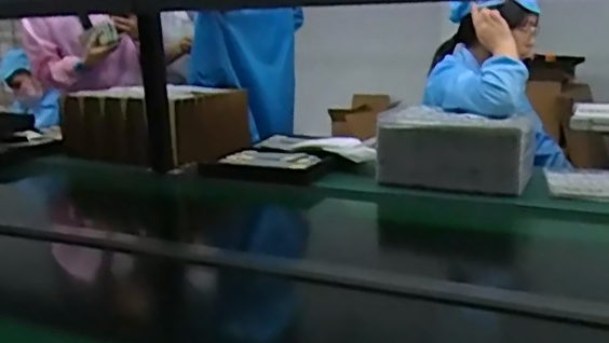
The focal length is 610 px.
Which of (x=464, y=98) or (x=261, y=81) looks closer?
(x=464, y=98)

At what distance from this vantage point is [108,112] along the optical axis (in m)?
1.980

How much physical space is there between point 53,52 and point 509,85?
1.767 m

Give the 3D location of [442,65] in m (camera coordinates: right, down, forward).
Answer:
(0.401, -0.310, 1.774)

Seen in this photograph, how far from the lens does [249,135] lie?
6.572 feet

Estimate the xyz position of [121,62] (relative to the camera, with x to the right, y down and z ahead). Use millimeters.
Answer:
(-766, -459, 2550)

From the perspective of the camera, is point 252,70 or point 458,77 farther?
point 252,70

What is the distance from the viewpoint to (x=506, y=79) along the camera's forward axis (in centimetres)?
146.5

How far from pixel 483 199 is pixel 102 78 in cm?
175.3

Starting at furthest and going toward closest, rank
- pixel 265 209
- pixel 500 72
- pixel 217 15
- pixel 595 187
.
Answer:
pixel 217 15, pixel 265 209, pixel 500 72, pixel 595 187

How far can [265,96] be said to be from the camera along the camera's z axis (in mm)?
2092

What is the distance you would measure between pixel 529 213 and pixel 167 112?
989 millimetres

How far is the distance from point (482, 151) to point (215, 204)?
2.372 feet

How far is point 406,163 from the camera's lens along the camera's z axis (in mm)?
1424

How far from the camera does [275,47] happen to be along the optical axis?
2056 millimetres

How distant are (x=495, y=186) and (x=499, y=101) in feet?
0.718

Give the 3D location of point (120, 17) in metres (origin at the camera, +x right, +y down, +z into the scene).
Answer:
(-0.695, -0.581, 2.300)

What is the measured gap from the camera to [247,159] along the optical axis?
1611mm

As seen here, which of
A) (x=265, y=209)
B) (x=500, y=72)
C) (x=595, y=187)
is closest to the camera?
(x=595, y=187)

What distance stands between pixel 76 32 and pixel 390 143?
1579 millimetres

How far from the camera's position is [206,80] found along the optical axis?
2.177 m

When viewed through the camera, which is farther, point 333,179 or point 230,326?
point 230,326

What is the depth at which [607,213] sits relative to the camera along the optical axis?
1312mm
